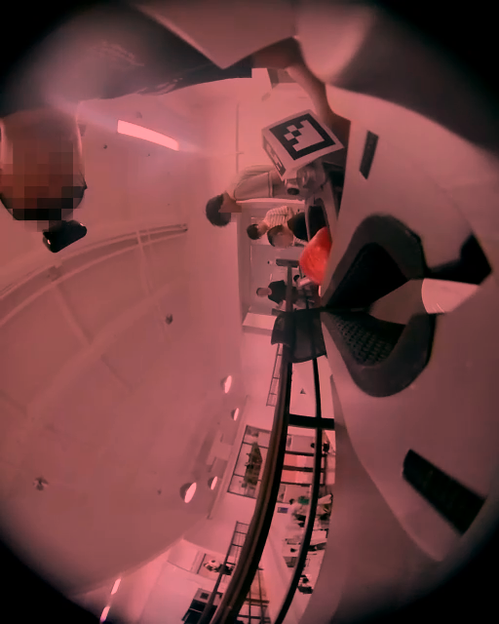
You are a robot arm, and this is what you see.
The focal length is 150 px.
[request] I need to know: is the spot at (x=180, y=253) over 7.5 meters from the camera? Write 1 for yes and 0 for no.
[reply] 0
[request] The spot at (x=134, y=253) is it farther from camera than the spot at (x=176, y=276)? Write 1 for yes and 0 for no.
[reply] 0
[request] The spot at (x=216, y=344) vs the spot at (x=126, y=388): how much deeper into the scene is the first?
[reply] Estimated 2.47 meters.
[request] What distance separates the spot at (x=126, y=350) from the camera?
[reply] The camera is 2.16 meters from the spot at (x=126, y=350).
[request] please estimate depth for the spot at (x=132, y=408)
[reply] The spot at (x=132, y=408) sits about 2.18 meters away.
